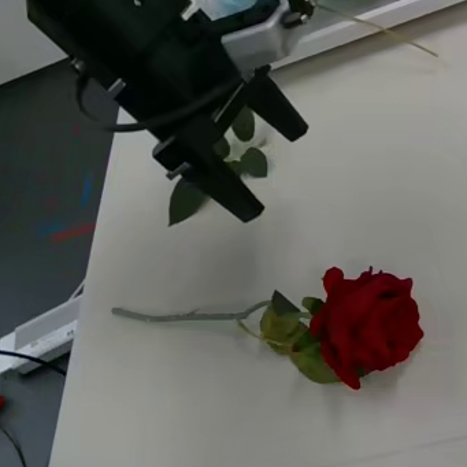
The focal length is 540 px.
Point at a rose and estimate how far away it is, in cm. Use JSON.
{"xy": [381, 321], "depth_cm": 36.7}
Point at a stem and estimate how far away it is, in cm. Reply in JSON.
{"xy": [259, 306], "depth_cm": 47.3}
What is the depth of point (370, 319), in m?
0.363
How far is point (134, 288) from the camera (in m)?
0.548
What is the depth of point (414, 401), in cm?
38.1
